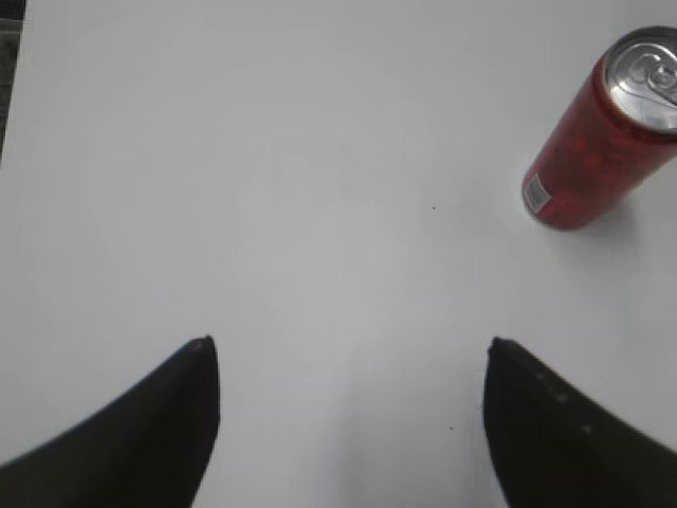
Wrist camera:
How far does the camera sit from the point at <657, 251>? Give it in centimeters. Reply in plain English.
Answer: In camera coordinates, the point at <657, 251> has a depth of 34.9 cm.
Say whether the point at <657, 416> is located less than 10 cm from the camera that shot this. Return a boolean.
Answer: False
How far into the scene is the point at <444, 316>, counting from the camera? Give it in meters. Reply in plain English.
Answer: The point at <444, 316> lies at roughly 0.342 m from the camera.
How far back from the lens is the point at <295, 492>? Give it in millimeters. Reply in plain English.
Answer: Measured from the camera, the point at <295, 492> is 313 mm away.
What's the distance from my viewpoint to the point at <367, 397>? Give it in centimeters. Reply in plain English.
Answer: From where the picture was taken, the point at <367, 397> is about 32.8 cm away.
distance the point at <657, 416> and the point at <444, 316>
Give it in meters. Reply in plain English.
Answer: The estimated distance from the point at <444, 316> to the point at <657, 416> is 0.138 m.
